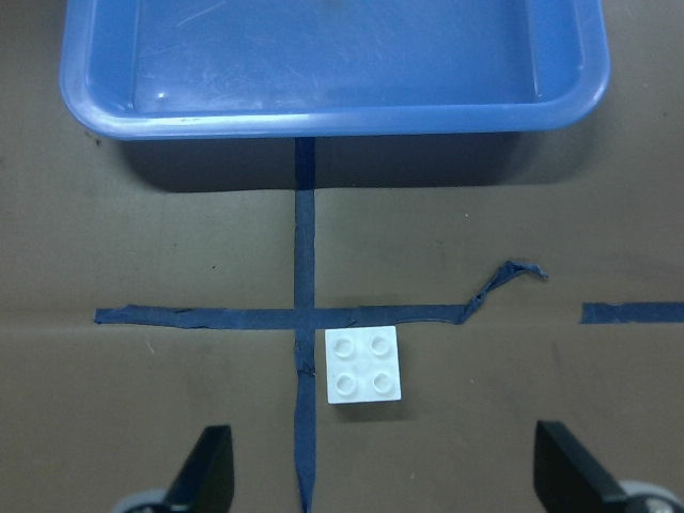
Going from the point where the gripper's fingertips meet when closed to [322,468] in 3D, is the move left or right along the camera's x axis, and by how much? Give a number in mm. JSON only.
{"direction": "left", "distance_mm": 22}

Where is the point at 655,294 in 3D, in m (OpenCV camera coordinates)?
(0.153, 0.019, 0.244)

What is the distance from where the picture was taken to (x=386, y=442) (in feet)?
0.754

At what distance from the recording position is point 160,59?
0.897ft

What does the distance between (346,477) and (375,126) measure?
161mm

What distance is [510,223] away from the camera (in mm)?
252

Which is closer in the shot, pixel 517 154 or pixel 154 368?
pixel 154 368

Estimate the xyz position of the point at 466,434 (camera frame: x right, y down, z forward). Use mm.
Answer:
(57, 82, 230)

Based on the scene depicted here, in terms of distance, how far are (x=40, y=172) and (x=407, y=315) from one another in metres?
0.205

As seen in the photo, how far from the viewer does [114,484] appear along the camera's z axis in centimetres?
22.6

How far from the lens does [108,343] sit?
240mm

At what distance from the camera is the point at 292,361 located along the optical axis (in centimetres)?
23.8

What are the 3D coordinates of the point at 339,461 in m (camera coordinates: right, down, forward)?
(-0.002, 0.094, 0.228)

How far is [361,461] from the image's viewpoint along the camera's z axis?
228 millimetres

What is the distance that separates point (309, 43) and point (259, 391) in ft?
0.615

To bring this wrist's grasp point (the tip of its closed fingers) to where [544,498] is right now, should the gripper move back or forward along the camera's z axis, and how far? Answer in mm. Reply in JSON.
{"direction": "back", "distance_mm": 21}

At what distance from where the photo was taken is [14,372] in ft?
0.779

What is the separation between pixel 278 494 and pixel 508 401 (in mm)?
114

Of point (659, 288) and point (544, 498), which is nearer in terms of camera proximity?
point (544, 498)

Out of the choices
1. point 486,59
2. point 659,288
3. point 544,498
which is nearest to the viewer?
point 544,498

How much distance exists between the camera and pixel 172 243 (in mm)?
251

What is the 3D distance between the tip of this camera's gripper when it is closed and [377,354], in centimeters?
6.1

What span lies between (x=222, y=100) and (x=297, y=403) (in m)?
0.162

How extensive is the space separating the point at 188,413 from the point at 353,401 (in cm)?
7.9

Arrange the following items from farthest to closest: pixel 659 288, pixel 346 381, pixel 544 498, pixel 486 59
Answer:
pixel 486 59 → pixel 659 288 → pixel 346 381 → pixel 544 498

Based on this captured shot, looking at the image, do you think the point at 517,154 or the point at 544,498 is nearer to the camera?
the point at 544,498

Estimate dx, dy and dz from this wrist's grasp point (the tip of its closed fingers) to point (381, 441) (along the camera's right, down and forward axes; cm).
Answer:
(0.5, 2.8, 7.0)
